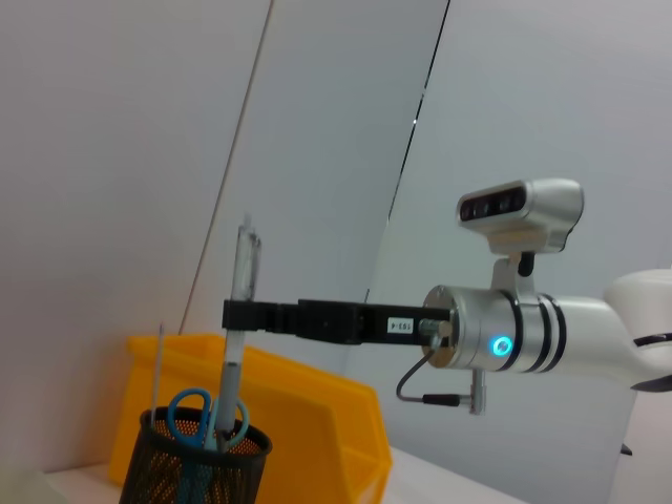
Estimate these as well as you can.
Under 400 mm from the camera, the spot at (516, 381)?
No
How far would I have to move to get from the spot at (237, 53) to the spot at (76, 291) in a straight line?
256 mm
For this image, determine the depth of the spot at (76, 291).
497 mm
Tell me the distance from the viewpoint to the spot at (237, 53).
586 mm
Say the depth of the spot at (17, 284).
452 mm
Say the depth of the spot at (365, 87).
810 mm
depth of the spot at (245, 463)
365 mm
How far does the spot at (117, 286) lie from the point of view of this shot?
531 mm
